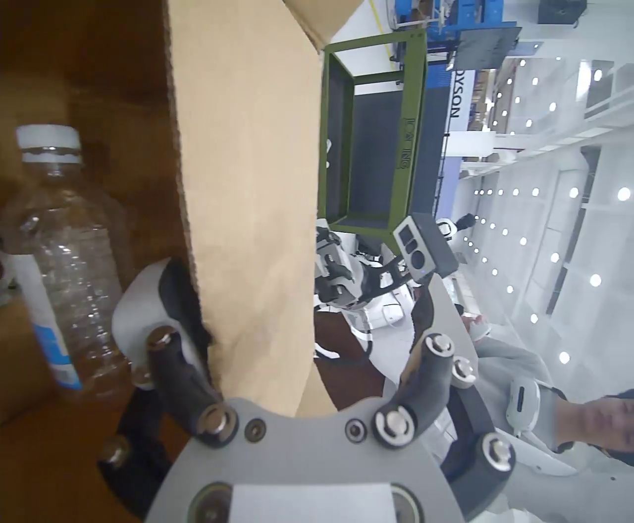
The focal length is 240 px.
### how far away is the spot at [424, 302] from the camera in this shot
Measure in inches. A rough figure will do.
approximately 4 inches

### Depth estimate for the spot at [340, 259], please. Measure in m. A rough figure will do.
approximately 0.26 meters

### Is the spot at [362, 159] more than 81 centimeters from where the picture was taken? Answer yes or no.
yes

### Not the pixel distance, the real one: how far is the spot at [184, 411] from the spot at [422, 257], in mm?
approximately 220 millimeters

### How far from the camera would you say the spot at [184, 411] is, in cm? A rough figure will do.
approximately 6 centimeters

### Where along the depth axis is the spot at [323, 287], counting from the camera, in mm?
approximately 241 millimeters

